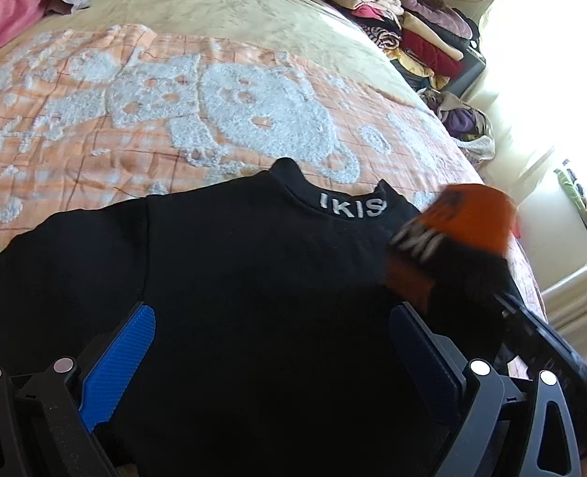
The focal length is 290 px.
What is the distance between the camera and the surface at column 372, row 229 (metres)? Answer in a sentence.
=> The camera is separated from the surface at column 372, row 229 by 0.269 metres.
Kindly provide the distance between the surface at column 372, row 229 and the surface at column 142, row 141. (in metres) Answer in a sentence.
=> Measured in 3D, the distance from the surface at column 372, row 229 to the surface at column 142, row 141 is 0.225 metres.
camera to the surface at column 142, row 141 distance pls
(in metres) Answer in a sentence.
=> Seen from the camera, the surface at column 142, row 141 lies at a depth of 0.216 metres.
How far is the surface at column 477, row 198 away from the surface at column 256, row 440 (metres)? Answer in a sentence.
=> In the real scene, the surface at column 477, row 198 and the surface at column 256, row 440 are separated by 0.224 metres, point to point.
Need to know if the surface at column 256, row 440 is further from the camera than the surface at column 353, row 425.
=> no
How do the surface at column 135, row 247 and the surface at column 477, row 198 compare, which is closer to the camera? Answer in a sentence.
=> Comparing how far the surface at column 135, row 247 and the surface at column 477, row 198 are from the camera, the nearer is the surface at column 135, row 247.
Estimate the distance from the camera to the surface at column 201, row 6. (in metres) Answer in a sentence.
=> In camera coordinates, the surface at column 201, row 6 has a depth of 0.495 metres.
